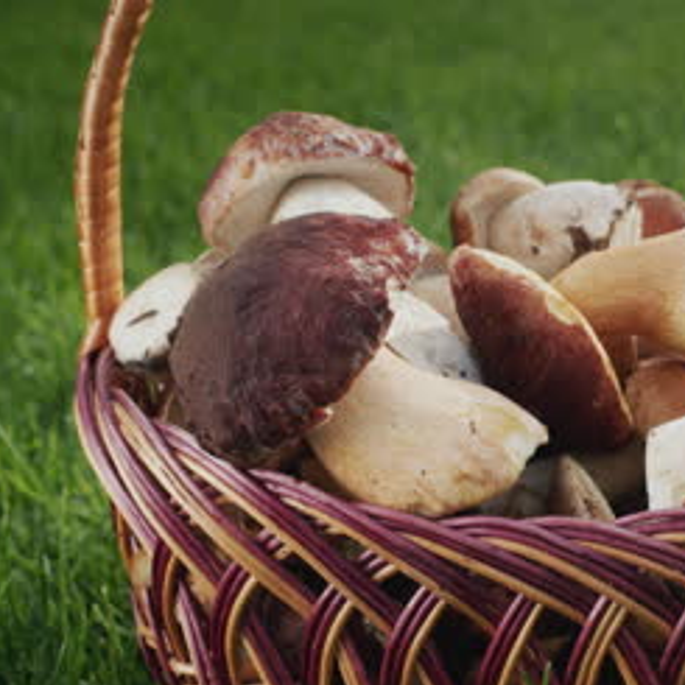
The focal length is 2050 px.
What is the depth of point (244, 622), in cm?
72.7
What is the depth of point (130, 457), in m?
0.750
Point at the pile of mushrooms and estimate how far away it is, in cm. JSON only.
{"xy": [546, 331], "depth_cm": 76.2}
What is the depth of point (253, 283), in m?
0.733
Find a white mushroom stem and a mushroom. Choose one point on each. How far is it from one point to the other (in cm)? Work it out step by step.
White mushroom stem: at (423, 440), depth ≈ 73.2 cm
Mushroom: at (339, 373), depth ≈ 71.2 cm
Difference across the image ≈ 3.6 cm
Depth difference = 73.2 − 71.2 = 2.0 cm
Total distance = √(difference across the image² + depth difference²) = √(3.6² + 2.0²) = 4.1 cm
